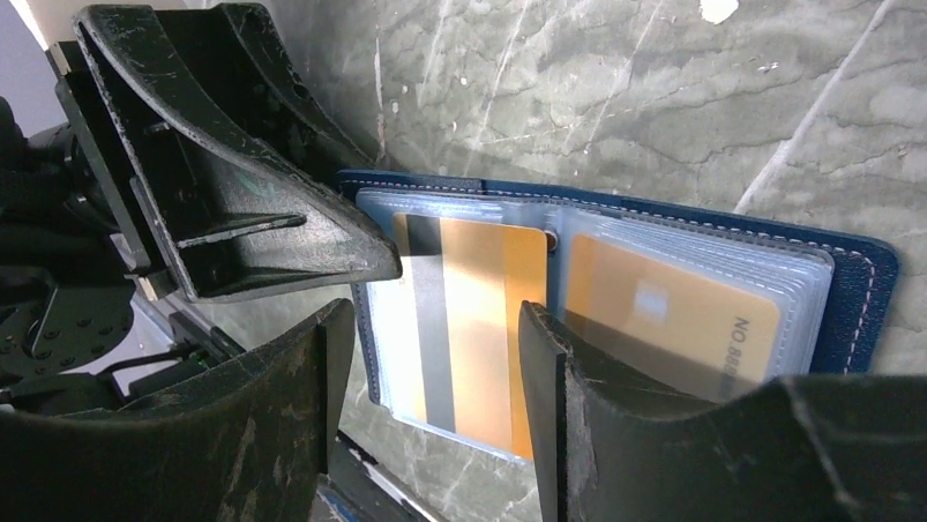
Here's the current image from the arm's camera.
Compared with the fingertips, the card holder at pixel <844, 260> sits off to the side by 9 centimeters right.
